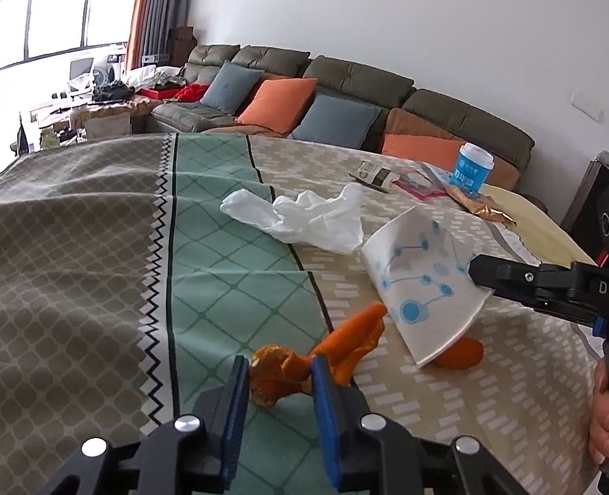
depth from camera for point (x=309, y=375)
12.0 cm.
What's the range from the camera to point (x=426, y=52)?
144.6 cm.
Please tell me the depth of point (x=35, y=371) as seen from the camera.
9.4 cm.
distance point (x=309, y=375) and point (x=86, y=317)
11.1 cm.
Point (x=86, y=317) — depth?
12.4 cm.
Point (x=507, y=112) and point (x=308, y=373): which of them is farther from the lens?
Point (x=507, y=112).
